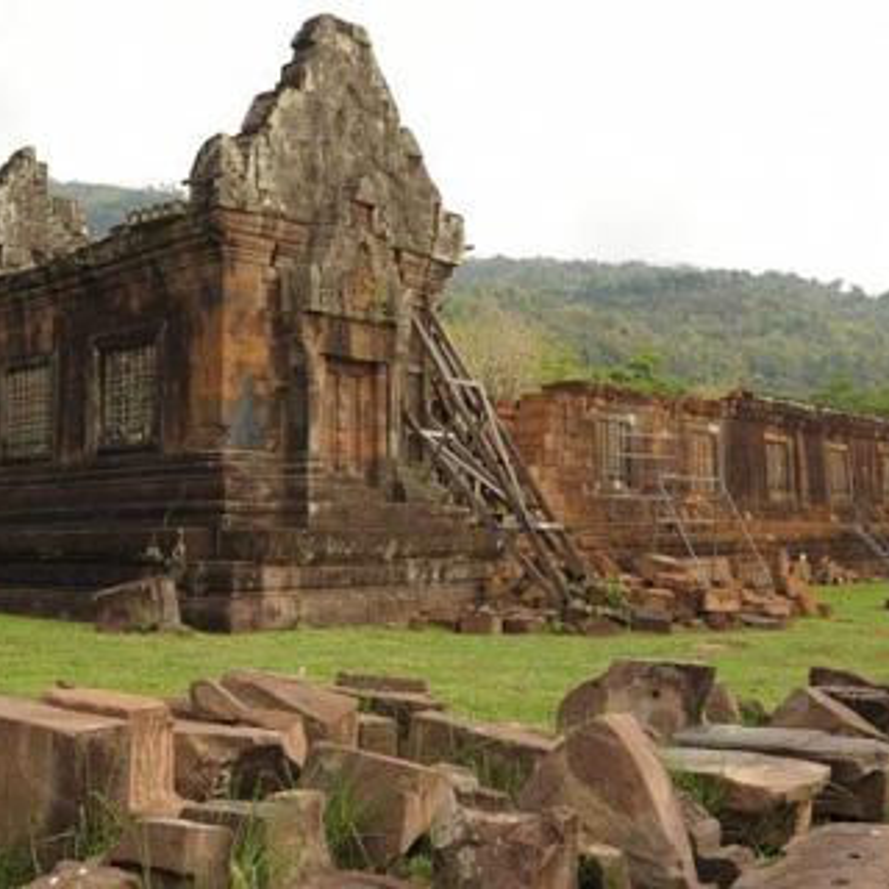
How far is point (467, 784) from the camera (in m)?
4.15
